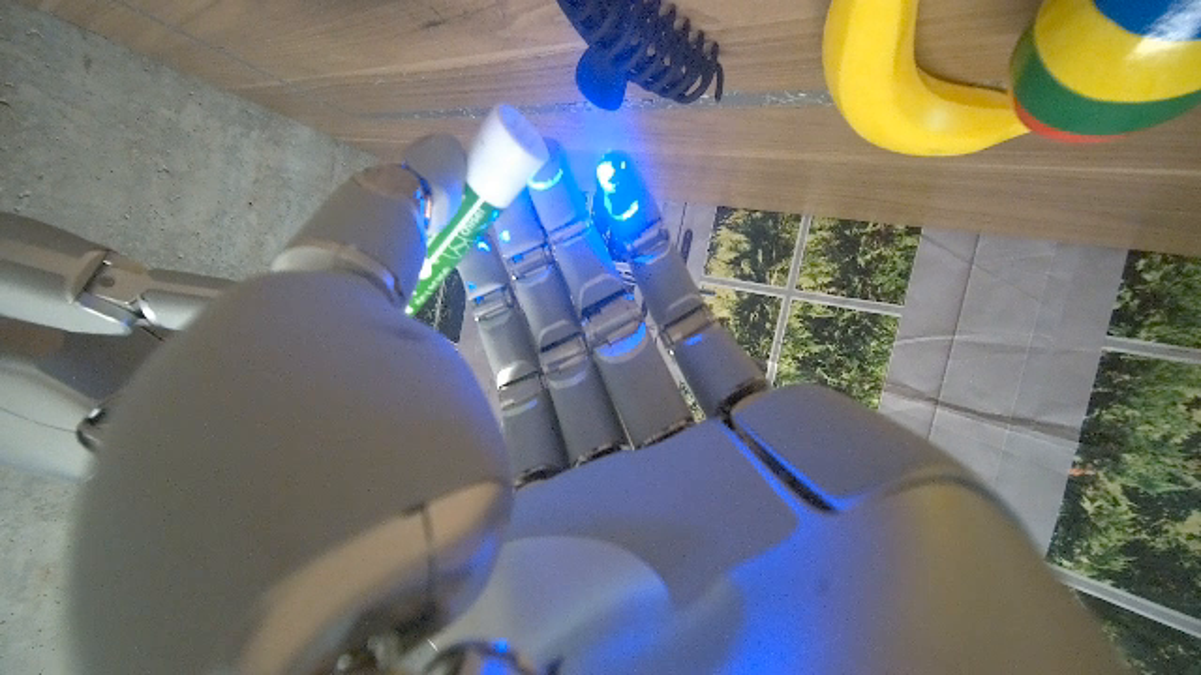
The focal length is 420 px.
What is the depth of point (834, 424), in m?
0.07
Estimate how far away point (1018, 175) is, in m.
0.30
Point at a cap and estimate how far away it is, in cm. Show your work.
Pixel: (507, 158)
Edges: (475, 190), (528, 123)
Size in pixels = √((528 - 475)² + (190 - 123)²) = 85 px
True size ≈ 2.4 cm
Depth = focal length × true size / size in pixels = 420 × 2.4 / 85 = 11.9 cm
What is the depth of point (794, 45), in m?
0.23
